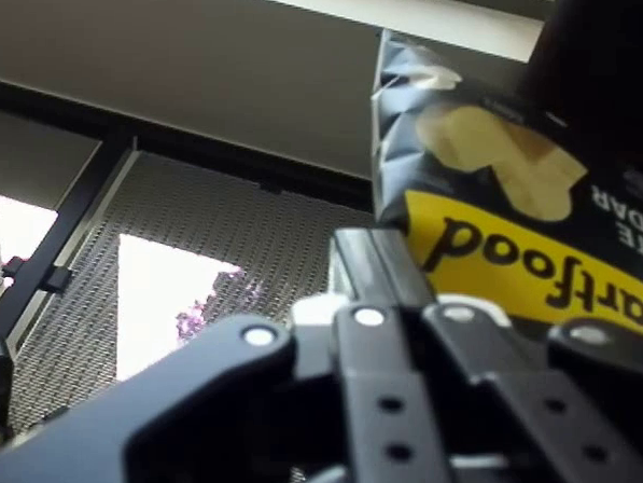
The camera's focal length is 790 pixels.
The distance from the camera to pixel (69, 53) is 45.3 inches.
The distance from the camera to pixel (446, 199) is 7.1 inches.
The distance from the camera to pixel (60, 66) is 46.1 inches.
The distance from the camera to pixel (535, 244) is 7.3 inches.
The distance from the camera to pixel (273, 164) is 47.7 inches.
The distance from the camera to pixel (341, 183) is 47.6 inches.
